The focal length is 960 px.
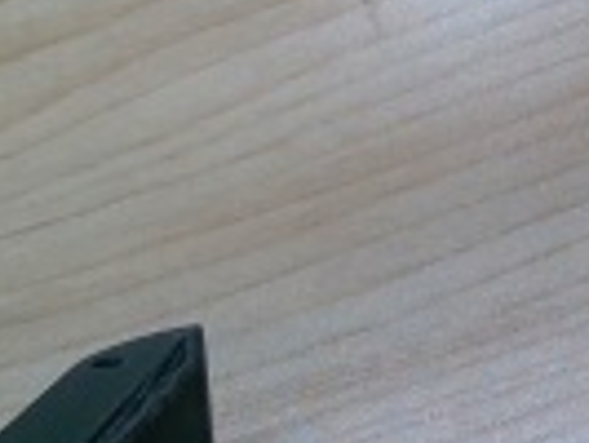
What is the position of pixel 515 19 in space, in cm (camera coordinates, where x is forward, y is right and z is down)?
(13.9, 3.2, -2.9)

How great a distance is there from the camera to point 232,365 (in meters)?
0.116

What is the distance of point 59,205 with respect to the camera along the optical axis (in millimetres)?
133

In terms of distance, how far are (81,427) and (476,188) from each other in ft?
0.209

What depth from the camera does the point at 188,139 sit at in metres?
0.136

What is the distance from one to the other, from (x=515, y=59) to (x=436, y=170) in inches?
0.86

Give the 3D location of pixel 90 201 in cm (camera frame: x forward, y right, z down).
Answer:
(13.3, -2.5, -0.2)

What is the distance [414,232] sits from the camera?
122 mm

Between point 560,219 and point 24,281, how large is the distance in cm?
6.7

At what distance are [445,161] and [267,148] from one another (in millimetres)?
24

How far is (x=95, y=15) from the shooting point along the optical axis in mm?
152

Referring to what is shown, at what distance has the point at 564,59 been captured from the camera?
0.133m

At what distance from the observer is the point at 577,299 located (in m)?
0.112

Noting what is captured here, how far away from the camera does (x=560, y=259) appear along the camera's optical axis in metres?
0.116

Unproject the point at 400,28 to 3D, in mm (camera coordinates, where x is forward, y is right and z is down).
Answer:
(141, 16, -27)

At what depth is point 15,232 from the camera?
13.2 centimetres
